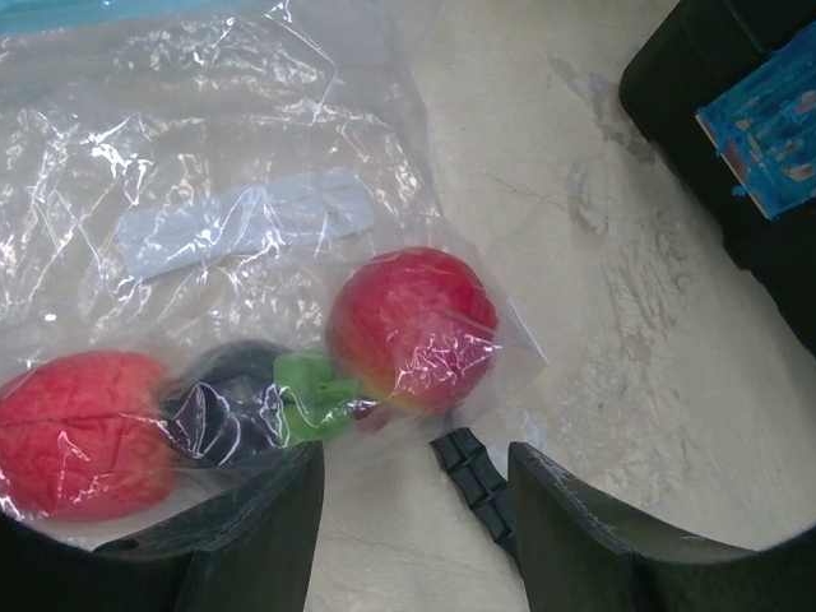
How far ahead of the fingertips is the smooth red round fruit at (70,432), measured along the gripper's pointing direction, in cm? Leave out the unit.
2.9

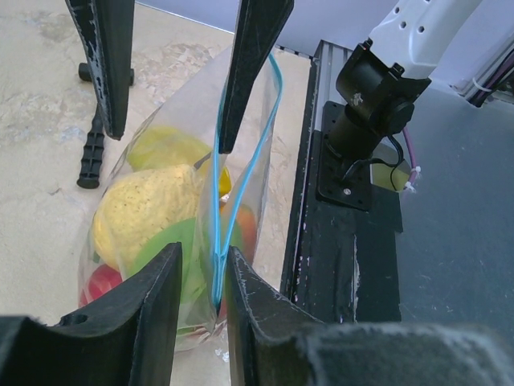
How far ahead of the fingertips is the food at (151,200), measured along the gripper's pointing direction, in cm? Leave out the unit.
7.0

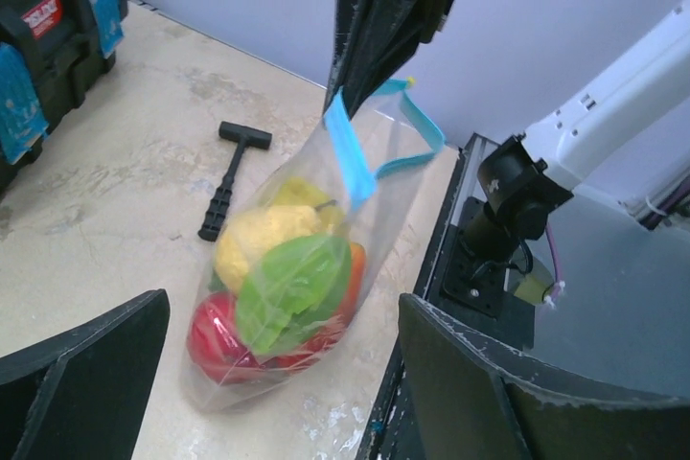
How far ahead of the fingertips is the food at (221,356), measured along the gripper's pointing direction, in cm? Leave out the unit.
5.1

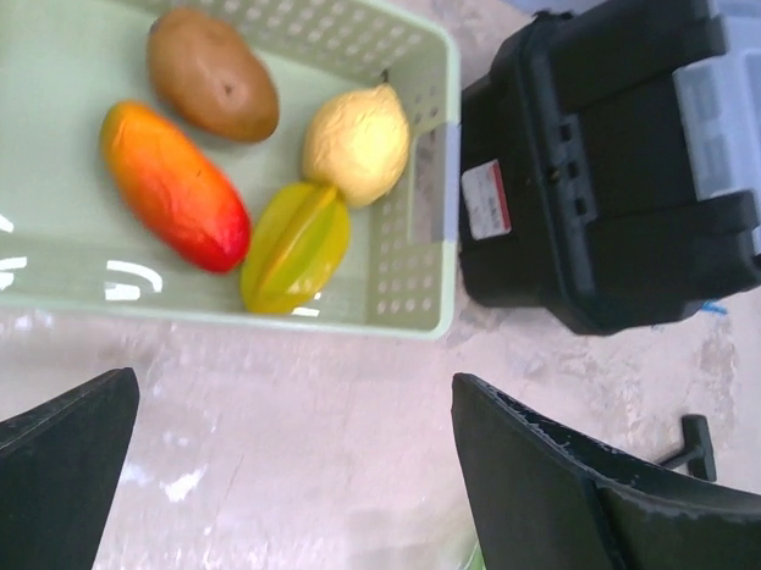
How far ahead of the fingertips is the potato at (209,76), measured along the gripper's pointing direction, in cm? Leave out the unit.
21.4

